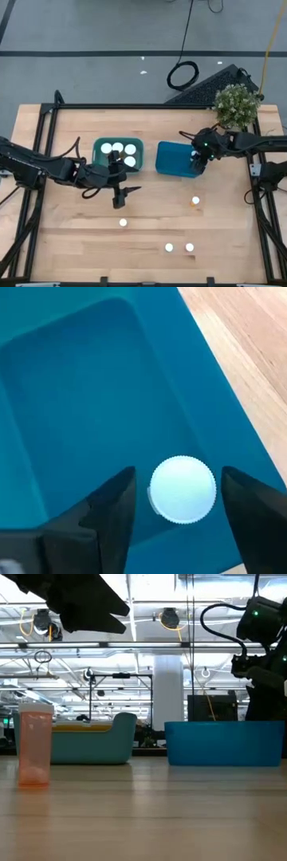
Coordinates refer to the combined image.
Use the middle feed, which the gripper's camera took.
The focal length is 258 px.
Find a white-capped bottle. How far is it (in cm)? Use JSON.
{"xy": [183, 489], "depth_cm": 9.9}
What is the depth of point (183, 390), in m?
0.166
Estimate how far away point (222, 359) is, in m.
0.176
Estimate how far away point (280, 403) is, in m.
0.169
